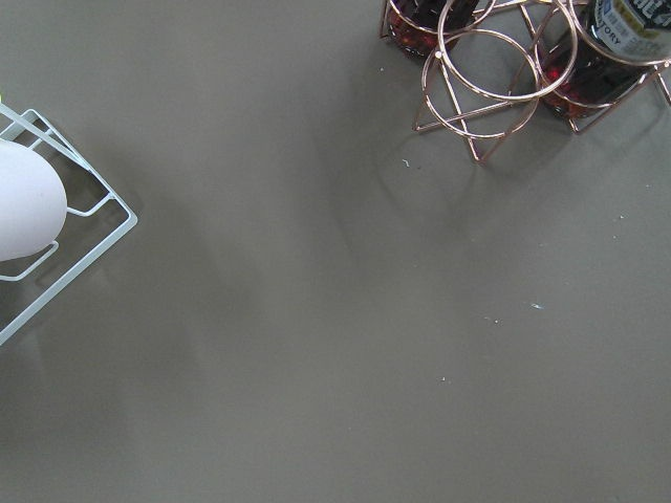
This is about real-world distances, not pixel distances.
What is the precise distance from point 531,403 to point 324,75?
317 mm

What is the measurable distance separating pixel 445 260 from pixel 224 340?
0.613ft

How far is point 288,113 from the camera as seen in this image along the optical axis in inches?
16.34

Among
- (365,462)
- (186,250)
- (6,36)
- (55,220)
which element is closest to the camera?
(55,220)

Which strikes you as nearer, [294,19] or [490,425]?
[490,425]

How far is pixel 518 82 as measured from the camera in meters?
0.420

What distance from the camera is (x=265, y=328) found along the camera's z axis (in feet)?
1.264

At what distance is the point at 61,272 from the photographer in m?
0.391

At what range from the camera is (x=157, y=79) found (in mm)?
420

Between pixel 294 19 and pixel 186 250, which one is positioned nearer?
pixel 186 250

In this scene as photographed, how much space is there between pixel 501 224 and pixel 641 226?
11.5 cm

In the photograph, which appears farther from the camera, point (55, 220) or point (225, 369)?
point (225, 369)

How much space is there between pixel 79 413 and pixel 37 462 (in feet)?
0.153

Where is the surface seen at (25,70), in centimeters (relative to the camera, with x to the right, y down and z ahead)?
(-26.9, -16.0, 42.1)

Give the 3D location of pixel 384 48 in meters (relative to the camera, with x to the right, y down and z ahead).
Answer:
(0.042, -0.180, 0.425)

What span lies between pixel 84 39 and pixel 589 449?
537 mm

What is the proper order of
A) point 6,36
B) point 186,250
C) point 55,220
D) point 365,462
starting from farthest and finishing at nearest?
point 6,36 → point 186,250 → point 365,462 → point 55,220

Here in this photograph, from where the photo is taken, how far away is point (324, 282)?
0.391 metres

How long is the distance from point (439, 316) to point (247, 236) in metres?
0.167

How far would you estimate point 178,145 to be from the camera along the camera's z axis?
0.410 metres

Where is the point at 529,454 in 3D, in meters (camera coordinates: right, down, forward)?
(0.147, 0.152, 0.370)

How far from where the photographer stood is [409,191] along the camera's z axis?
0.404 m

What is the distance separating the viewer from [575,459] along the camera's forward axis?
1.213 ft
